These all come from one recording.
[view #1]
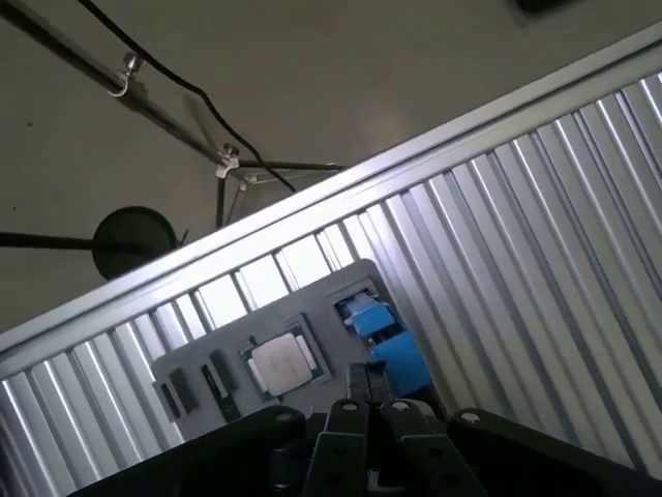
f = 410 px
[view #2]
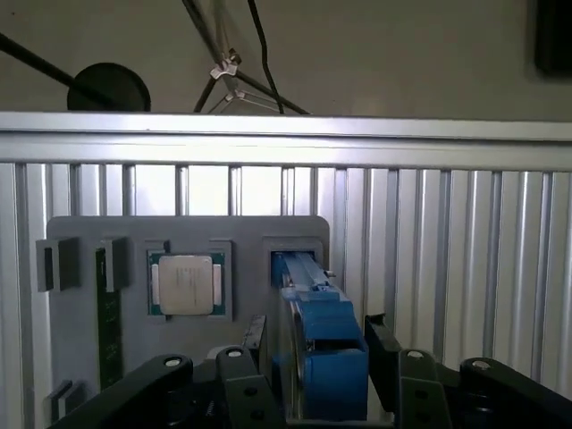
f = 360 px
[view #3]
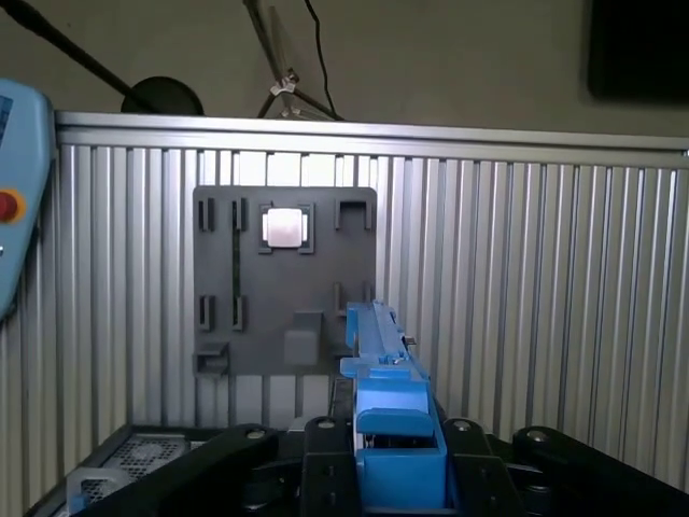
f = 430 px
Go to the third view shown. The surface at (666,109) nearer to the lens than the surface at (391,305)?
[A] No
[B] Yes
[A] No
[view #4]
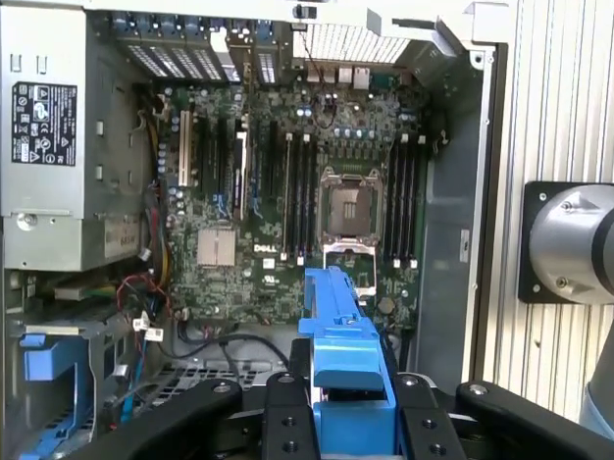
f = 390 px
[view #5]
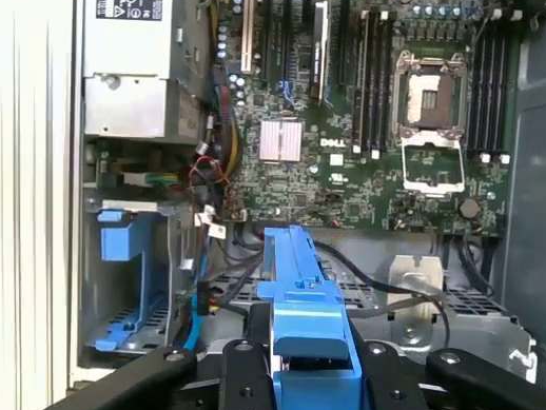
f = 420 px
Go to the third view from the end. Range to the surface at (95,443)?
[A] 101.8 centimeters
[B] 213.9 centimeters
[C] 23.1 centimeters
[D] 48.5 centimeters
[D] 48.5 centimeters
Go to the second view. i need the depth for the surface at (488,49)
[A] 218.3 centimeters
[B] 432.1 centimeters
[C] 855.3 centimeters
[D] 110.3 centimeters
[D] 110.3 centimeters
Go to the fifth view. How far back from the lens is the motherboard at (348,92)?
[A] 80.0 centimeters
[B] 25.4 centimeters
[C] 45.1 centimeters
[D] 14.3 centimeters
[C] 45.1 centimeters
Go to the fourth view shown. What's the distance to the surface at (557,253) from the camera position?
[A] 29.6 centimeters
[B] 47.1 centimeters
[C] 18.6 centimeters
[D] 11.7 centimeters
[B] 47.1 centimeters
